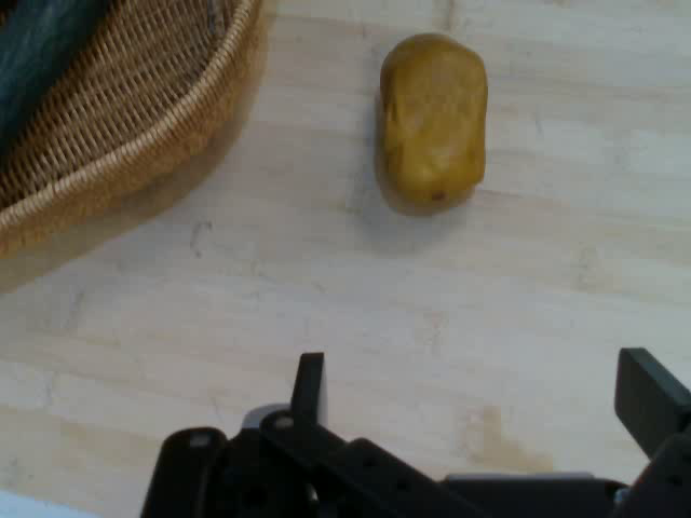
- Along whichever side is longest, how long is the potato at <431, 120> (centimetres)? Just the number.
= 9.2
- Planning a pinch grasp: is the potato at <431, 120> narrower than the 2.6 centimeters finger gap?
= no
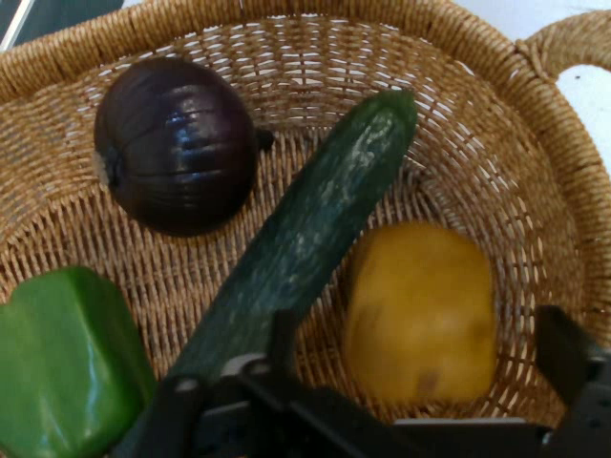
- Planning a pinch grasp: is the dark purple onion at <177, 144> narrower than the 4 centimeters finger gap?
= no
